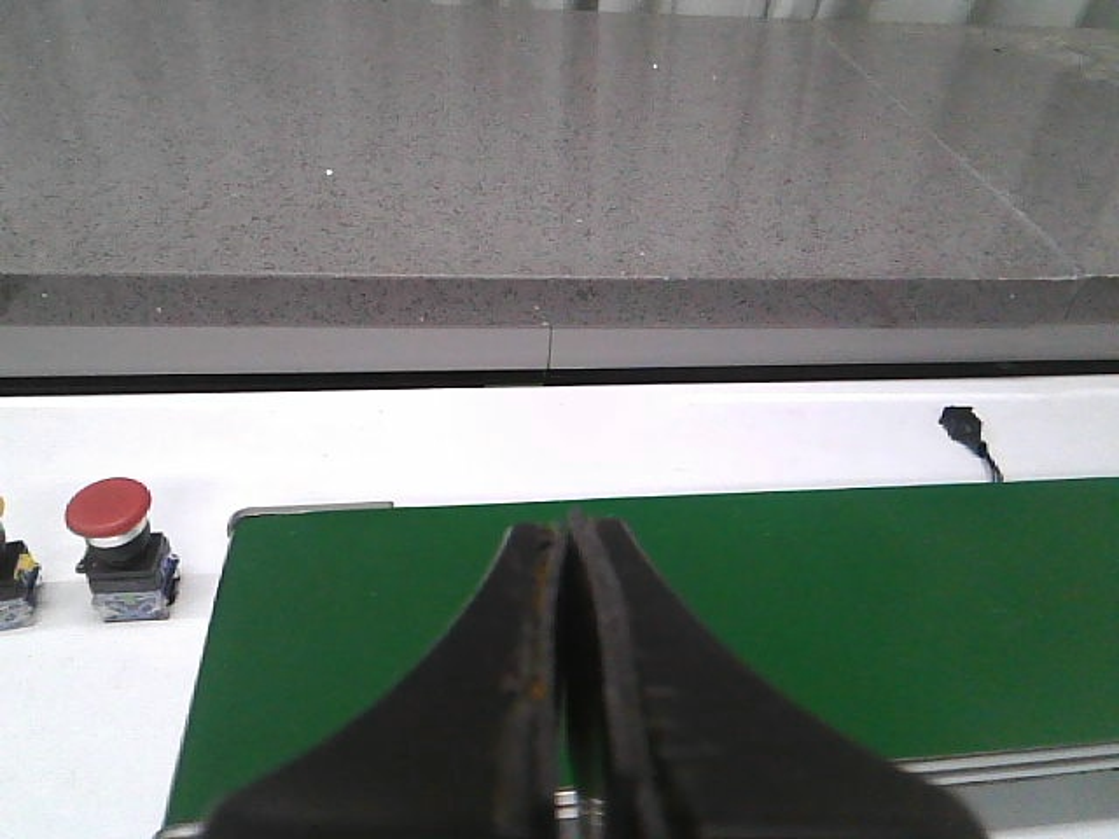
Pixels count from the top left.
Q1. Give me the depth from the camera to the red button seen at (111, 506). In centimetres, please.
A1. 42.0 centimetres or so.

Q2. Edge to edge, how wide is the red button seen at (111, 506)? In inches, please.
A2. It's about 1.5 inches across.

